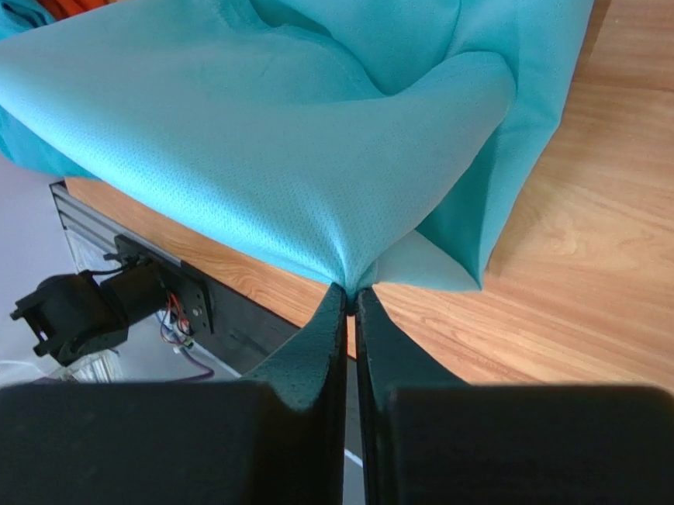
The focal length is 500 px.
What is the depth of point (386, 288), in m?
0.369
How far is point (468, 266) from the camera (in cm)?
28.4
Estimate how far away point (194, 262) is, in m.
0.562
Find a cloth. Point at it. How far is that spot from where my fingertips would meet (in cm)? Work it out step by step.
Where the fingertips would meet: pixel (355, 281), depth ≈ 14.9 cm
Cloth: pixel (368, 40), depth ≈ 26.3 cm
Ahead = object depth - fingertip depth = 26.3 - 14.9 = 11.4 cm
Right of the fingertips ≈ 0.6 cm
Down from the fingertips ≈ -11.4 cm
Total distance = √(ahead² + right² + down²) = √(11.4² + 0.6² + (-11.4)²) = 16.1 cm
